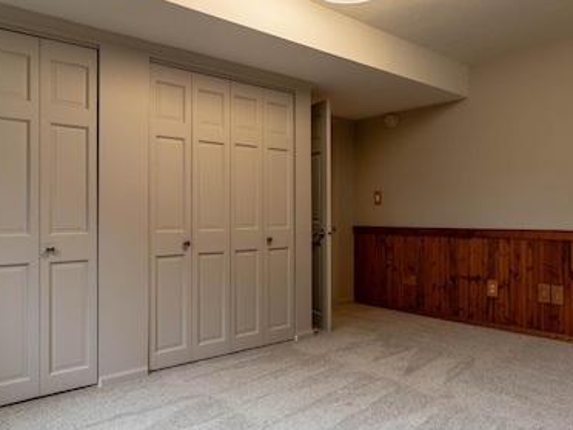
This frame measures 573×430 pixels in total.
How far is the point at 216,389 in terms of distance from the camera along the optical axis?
259 centimetres

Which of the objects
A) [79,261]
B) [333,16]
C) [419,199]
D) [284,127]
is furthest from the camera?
[419,199]

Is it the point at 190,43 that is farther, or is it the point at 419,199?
the point at 419,199

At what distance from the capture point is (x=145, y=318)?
2.81m

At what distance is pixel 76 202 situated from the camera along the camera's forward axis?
2.55m

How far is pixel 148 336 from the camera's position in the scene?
2.84 metres

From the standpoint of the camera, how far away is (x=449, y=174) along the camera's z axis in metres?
4.53

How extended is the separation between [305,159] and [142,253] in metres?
1.61

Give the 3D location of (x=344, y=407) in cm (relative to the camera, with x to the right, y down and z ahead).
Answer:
(29, 100, 235)

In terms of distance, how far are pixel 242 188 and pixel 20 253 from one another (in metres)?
1.55

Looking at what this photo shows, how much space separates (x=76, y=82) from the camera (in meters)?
2.55

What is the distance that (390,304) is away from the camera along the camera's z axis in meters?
4.91

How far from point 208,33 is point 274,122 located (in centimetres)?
103

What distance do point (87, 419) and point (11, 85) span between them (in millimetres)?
1783

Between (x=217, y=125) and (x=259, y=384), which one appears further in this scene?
(x=217, y=125)

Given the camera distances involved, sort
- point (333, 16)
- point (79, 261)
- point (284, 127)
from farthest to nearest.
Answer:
point (284, 127)
point (333, 16)
point (79, 261)

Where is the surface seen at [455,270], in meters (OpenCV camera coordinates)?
(1.60, 0.53, 4.42)

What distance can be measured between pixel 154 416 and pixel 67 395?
637mm

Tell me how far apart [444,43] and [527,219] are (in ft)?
5.44

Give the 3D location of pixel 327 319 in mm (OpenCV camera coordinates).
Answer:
(345, 915, 3951)

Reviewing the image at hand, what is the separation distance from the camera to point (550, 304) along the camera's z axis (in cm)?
387

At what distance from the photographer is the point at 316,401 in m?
2.43
